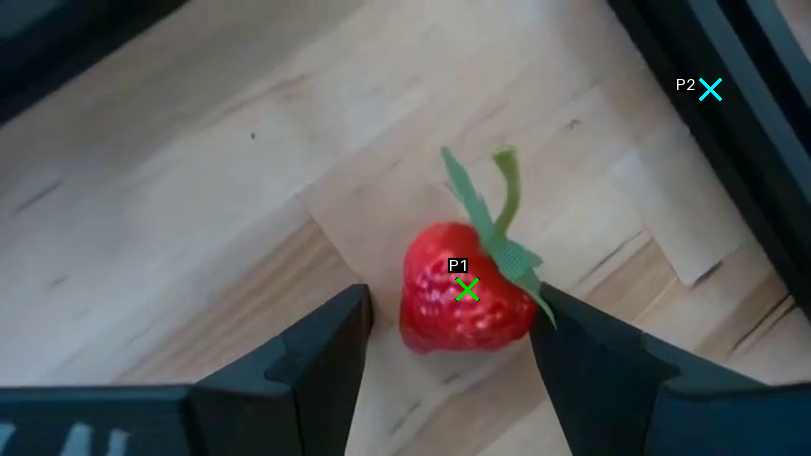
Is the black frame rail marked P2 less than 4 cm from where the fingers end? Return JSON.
{"value": false}
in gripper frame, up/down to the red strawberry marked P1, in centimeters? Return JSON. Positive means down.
{"down_cm": -1.1}
